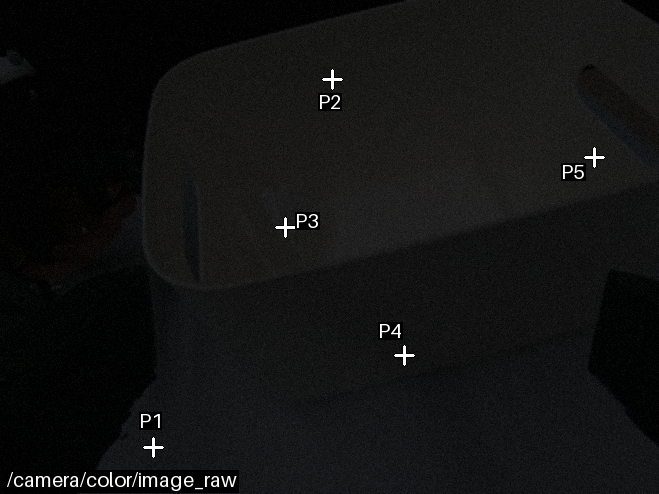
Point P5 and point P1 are 34.2 centimetres apart.
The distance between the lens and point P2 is 31.0 centimetres.
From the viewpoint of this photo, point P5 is 29.6 centimetres away.
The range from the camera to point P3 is 32.2 centimetres.
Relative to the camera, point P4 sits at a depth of 24.5 centimetres.
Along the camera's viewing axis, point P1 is 28.1 centimetres out.
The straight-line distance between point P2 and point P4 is 19.1 centimetres.
